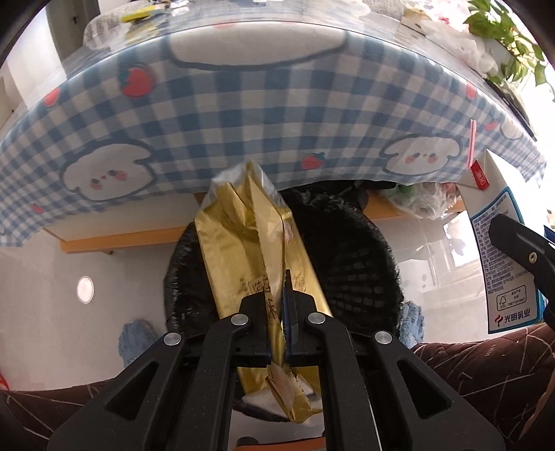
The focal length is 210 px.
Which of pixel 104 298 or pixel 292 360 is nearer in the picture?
pixel 292 360

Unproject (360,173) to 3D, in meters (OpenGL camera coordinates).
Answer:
(0.095, 0.060, -0.221)

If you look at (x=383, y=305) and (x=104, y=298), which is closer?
(x=383, y=305)

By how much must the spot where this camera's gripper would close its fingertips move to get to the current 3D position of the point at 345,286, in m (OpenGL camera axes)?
(0.110, -0.058, -0.186)

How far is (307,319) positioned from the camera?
0.246ft

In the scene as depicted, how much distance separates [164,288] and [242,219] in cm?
15.9

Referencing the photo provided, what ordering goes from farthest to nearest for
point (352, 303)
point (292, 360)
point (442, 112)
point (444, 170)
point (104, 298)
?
point (104, 298)
point (352, 303)
point (444, 170)
point (442, 112)
point (292, 360)

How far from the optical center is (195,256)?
242 millimetres

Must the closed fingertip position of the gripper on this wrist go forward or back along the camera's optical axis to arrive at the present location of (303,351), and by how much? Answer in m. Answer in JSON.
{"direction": "back", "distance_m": 0.066}

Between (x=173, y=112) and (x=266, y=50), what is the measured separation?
7.2 centimetres

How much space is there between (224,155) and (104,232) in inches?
12.60

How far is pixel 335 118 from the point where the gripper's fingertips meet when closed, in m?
0.126

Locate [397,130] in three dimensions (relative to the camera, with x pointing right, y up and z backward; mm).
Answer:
(110, 88, -155)

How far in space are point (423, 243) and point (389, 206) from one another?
0.374 m

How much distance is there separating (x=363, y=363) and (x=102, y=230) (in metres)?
0.426

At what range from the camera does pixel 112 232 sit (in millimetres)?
313

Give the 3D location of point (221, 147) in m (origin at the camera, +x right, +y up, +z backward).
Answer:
(-0.042, 0.062, -0.154)

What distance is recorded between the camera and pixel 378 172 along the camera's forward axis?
0.221 meters

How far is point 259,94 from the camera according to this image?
0.116 meters

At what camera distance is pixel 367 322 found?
0.252 meters

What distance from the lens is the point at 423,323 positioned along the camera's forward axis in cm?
40.5

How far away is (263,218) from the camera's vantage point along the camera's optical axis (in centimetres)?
11.1

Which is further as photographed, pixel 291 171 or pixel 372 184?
pixel 372 184

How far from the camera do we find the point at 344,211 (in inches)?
10.27

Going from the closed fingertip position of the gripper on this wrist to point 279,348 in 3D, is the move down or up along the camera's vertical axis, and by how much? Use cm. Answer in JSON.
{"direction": "down", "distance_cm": 1.8}

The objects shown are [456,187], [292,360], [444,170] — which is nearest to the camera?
[292,360]

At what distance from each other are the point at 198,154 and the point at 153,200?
144 millimetres
